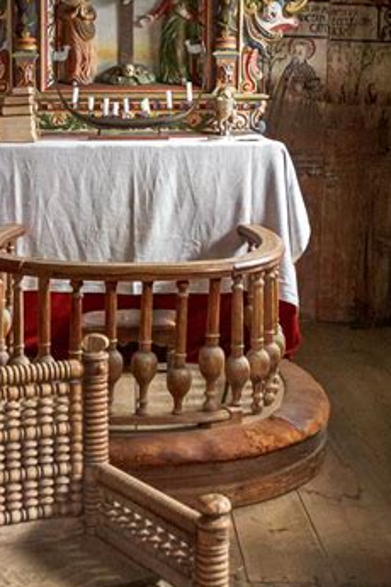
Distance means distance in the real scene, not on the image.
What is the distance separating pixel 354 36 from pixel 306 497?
12.5 ft

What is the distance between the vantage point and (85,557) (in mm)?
2845

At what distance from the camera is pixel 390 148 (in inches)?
293

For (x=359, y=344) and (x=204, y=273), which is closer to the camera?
(x=204, y=273)

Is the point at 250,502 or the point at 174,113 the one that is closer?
the point at 250,502

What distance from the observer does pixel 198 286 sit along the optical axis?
5695 mm

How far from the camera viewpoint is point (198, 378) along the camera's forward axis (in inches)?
198

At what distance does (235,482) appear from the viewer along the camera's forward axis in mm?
4375

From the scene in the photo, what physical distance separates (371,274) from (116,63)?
2237mm

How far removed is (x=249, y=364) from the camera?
4.37 metres

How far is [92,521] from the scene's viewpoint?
3014mm

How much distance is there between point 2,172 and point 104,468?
3.02 m

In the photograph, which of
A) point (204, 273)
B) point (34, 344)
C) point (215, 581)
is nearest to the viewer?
point (215, 581)

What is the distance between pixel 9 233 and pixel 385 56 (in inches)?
133

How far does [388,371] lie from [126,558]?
3.80 meters

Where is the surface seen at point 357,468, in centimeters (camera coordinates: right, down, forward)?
(69, 74, 486)

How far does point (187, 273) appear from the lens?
4.15m

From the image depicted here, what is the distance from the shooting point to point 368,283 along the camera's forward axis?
754cm

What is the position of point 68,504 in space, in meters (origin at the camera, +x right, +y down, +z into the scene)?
(-0.34, 0.57, 3.03)

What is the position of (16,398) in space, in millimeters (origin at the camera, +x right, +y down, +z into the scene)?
(-463, 272, 2885)

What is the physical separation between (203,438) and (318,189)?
343cm

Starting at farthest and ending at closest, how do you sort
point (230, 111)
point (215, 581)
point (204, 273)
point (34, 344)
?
1. point (230, 111)
2. point (34, 344)
3. point (204, 273)
4. point (215, 581)

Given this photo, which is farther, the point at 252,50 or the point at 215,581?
the point at 252,50
